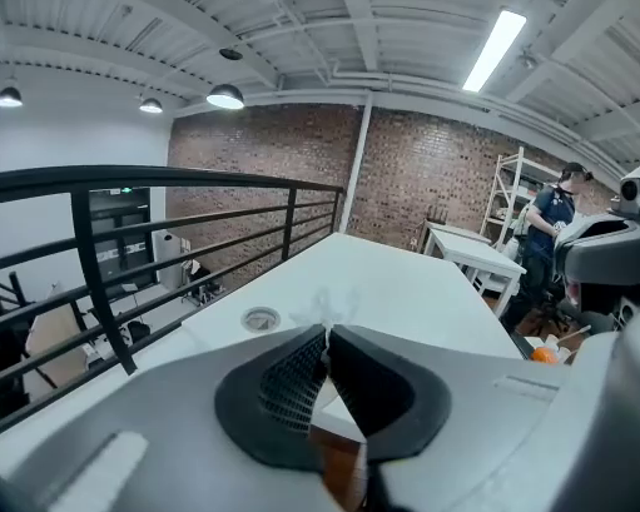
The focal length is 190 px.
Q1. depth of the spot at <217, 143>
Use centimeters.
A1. Approximately 364.2 centimeters.

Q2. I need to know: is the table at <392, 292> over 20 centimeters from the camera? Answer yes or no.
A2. Yes.

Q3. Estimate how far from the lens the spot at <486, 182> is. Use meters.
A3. Approximately 2.311 meters.

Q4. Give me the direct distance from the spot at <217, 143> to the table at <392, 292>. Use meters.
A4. Approximately 4.842 meters.

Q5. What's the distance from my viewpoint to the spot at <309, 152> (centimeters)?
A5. Approximately 309.3 centimeters.

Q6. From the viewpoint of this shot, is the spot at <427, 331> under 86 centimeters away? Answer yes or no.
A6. Yes.

